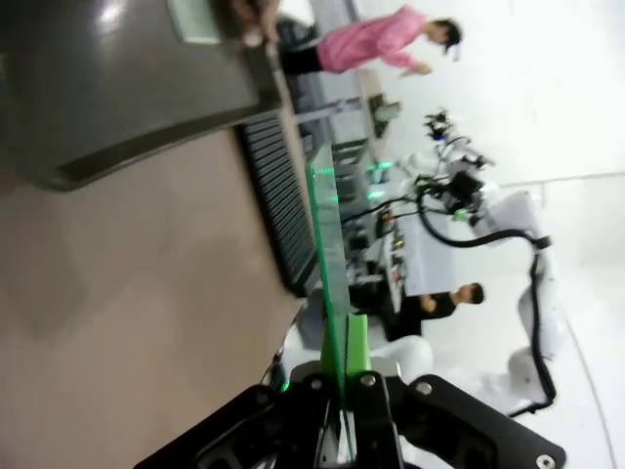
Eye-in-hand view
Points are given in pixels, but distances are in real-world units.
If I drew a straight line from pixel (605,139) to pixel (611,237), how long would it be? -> about 1.5 m
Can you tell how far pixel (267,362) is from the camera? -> about 0.6 m
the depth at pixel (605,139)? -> about 3.3 m
